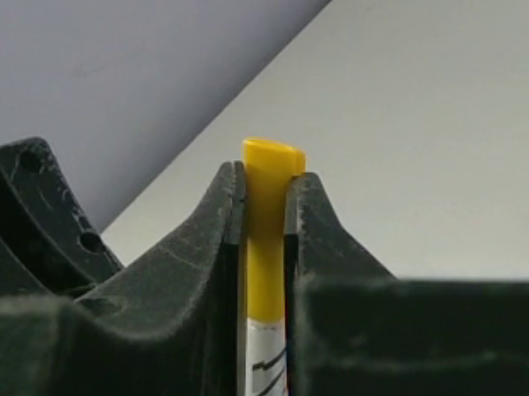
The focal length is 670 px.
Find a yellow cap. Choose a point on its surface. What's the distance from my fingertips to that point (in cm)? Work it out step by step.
Where the fingertips would meet: pixel (290, 177), depth: about 14.9 cm
Yellow cap: pixel (275, 164), depth: about 14.5 cm
Ahead = object depth - fingertip depth = 14.5 - 14.9 = -0.4 cm
Right of the fingertips: about -0.3 cm
Down from the fingertips: about -0.3 cm
Distance = sqrt(ahead^2 + right^2 + down^2) = sqrt((-0.4)^2 + (-0.3)^2 + (-0.3)^2) = 0.6 cm
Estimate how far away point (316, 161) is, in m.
0.67
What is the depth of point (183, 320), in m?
0.07
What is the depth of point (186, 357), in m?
0.07
